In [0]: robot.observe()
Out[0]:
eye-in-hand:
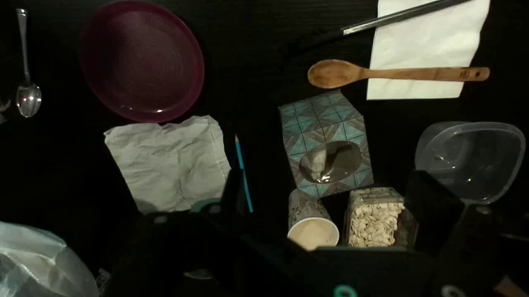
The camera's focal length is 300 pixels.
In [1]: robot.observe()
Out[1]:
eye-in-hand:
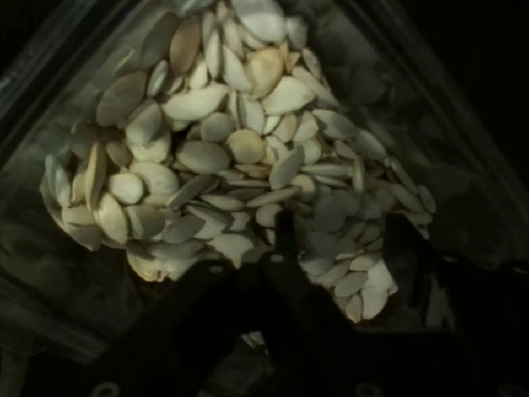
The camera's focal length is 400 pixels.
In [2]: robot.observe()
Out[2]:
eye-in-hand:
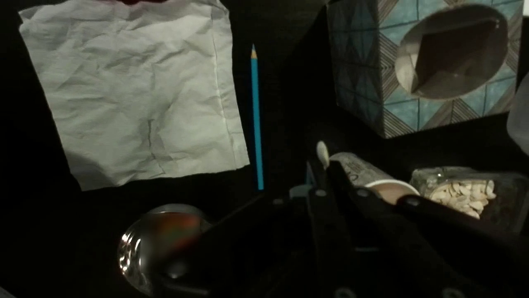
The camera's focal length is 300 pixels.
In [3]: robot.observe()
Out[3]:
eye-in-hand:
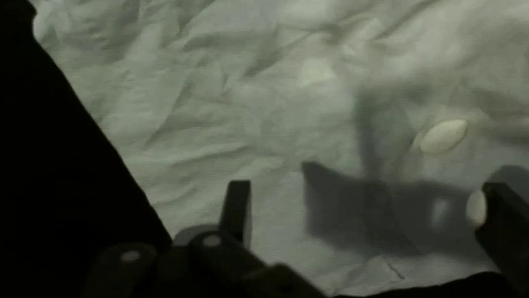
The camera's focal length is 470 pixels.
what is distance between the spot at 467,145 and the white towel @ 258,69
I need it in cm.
9.2 cm

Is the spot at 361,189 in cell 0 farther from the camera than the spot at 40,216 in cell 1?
yes

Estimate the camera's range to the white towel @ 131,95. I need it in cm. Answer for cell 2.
33.3 cm

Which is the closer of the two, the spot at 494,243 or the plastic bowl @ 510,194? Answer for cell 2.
the spot at 494,243

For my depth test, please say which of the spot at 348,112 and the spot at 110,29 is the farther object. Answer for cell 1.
the spot at 348,112

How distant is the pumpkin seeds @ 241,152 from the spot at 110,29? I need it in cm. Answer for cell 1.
6.0 cm

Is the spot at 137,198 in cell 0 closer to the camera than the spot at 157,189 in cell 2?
no

